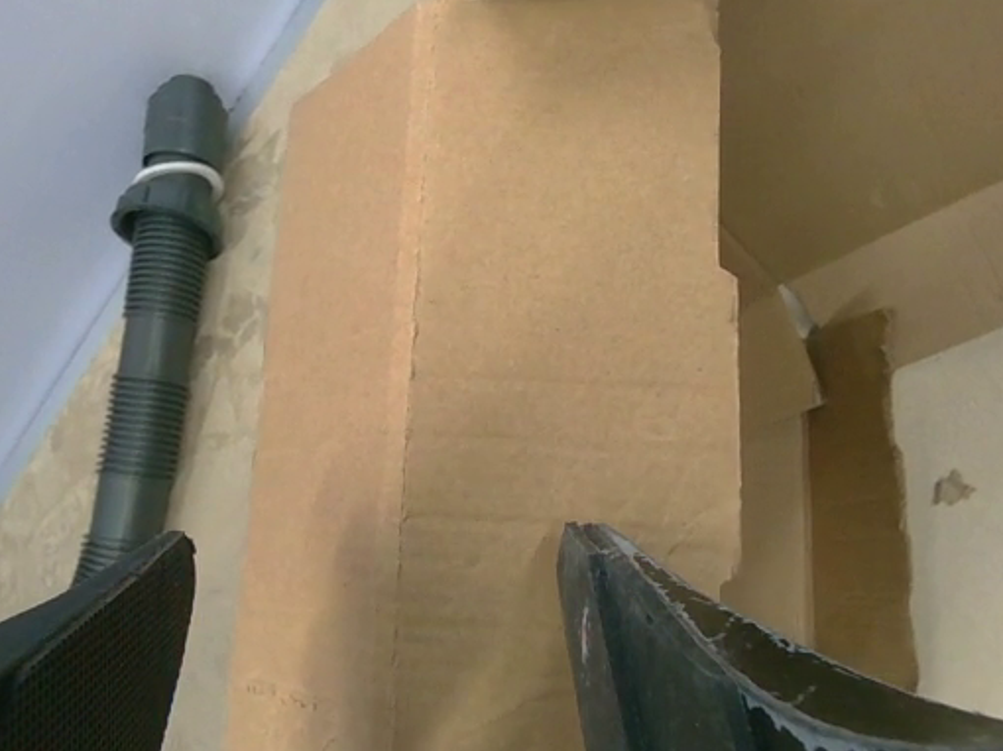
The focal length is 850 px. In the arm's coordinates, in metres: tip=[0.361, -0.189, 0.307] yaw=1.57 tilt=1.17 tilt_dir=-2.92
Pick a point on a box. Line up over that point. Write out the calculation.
Box: at (986, 118)
Spot straight below the gripper: (427, 547)
Error right in the picture ~ 0.137 m
Error up in the picture ~ 0.164 m
Picture right, in the arm's axes = (cos(yaw), sin(yaw)) = (cos(1.57), sin(1.57)) = (0.001, 1.000)
Picture up, in the arm's axes = (-sin(yaw), cos(yaw)) = (-1.000, 0.001)
Move = error right * picture right + error up * picture up = 0.137 * (0.001, 1.000) + 0.164 * (-1.000, 0.001) = (-0.164, 0.137) m
Target = tip + move = (0.361, -0.189) + (-0.164, 0.137) = (0.197, -0.052) m
Distance to move = sqrt((-0.164)**2 + 0.137**2) = 0.214 m
Lined up before moving (within 0.02 m)? 0.214 >= 0.02, so no
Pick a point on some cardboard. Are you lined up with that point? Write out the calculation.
Cardboard: at (504, 394)
Spot straight below the gripper: (427, 547)
Error right in the picture ~ 0.015 m
Error up in the picture ~ 0.030 m
Picture right, in the arm's axes = (cos(yaw), sin(yaw)) = (cos(1.57), sin(1.57)) = (0.001, 1.000)
Picture up, in the arm's axes = (-sin(yaw), cos(yaw)) = (-1.000, 0.001)
Move = error right * picture right + error up * picture up = 0.015 * (0.001, 1.000) + 0.030 * (-1.000, 0.001) = (-0.030, 0.015) m
Target = tip + move = (0.361, -0.189) + (-0.030, 0.015) = (0.331, -0.174) m
Distance to move = sqrt((-0.030)**2 + 0.015**2) = 0.034 m
Lined up (within 0.02 m)? 0.034 >= 0.02, so no
